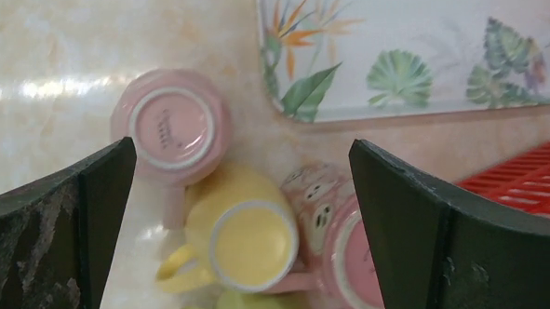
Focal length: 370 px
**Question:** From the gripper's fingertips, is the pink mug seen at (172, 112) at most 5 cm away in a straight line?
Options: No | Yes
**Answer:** No

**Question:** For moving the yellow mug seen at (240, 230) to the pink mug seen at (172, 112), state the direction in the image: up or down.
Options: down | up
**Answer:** up

